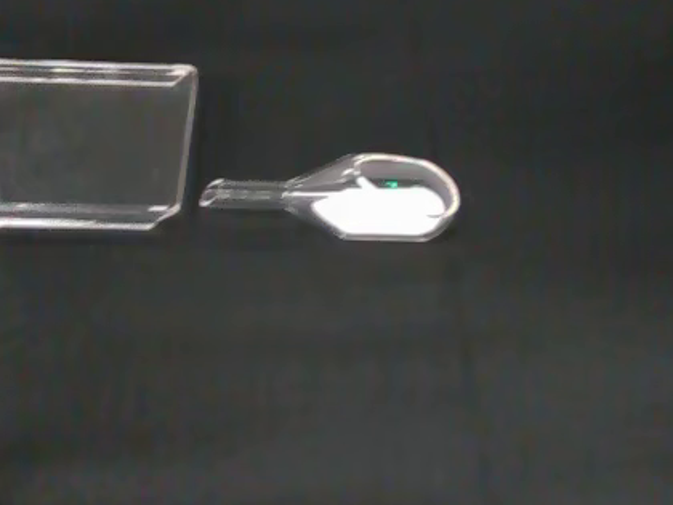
In this image, which is closer: the spot at pixel (539, 377) or the spot at pixel (585, 101)?
Answer: The spot at pixel (539, 377).
how far away is the spot at pixel (492, 345) from the camera in this shot
I need it in centimetres.
Answer: 37.6 cm.
How far off is the spot at pixel (649, 393) from whoever took this picture, in centimetres?
Answer: 36.5 cm.
depth from camera for the spot at pixel (502, 270)
I need it in centimetres.
Answer: 40.0 cm.
